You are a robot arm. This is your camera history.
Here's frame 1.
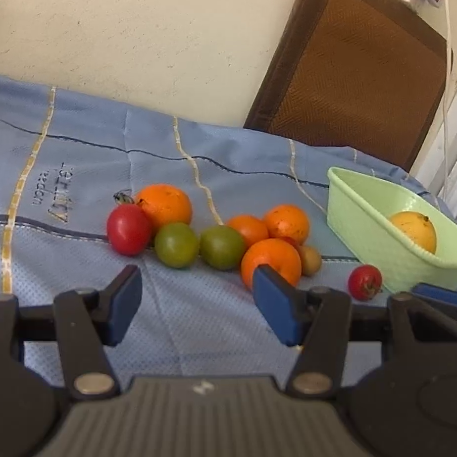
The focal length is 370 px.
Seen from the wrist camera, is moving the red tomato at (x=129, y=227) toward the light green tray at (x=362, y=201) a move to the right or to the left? Right.
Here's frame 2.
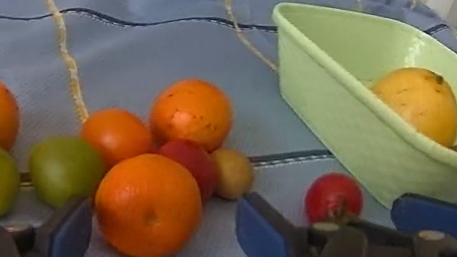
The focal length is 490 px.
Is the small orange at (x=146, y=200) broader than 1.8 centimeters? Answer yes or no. Yes.
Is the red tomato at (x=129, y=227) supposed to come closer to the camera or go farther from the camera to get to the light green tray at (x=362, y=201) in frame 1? Farther.
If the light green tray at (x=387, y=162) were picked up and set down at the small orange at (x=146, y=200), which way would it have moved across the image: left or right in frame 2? Left.
